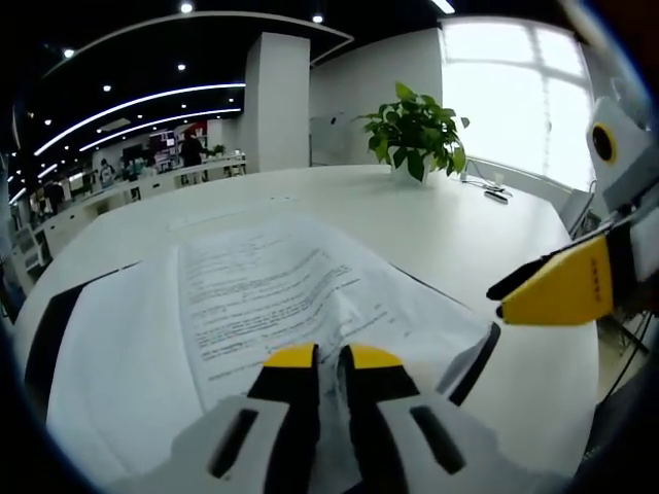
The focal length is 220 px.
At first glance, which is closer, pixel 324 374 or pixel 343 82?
pixel 324 374

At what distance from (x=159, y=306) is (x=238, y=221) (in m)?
0.23

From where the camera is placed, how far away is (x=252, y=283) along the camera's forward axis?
174mm

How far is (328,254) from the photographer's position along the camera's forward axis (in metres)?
0.22

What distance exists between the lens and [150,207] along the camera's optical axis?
50.3 centimetres

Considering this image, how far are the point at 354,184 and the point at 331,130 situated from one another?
288.8cm

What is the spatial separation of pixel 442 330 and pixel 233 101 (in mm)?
7069

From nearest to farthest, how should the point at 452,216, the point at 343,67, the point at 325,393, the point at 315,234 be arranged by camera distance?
the point at 325,393, the point at 315,234, the point at 452,216, the point at 343,67

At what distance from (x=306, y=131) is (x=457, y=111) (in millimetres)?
1934

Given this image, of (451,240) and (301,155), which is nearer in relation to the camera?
(451,240)

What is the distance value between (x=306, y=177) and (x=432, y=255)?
620 millimetres

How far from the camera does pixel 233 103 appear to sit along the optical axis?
15.983 ft

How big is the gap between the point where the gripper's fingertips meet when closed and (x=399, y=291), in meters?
0.07

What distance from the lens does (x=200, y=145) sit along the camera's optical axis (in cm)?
334.4

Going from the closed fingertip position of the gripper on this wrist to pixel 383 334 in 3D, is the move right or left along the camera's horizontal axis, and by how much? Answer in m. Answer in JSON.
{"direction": "right", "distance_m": 0.029}

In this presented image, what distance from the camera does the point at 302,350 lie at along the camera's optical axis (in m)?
0.10

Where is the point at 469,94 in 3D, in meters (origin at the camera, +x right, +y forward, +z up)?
(1.399, 1.457, 1.560)

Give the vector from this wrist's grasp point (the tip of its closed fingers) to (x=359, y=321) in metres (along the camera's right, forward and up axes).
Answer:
(0.015, 0.022, 0.009)

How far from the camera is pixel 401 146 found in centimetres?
61.2

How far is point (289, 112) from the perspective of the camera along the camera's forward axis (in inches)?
93.31

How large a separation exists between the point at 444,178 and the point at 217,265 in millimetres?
1071

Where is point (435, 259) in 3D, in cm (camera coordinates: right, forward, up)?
(12.0, 23.3, -1.5)

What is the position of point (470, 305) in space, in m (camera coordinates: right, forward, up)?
(0.124, 0.161, -0.052)

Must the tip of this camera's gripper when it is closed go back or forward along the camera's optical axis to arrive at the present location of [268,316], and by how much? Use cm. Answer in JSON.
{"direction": "forward", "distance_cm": 2.5}

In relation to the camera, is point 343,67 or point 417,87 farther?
point 343,67

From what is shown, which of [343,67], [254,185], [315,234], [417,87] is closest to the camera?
[315,234]

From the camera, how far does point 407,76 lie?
75.31 inches
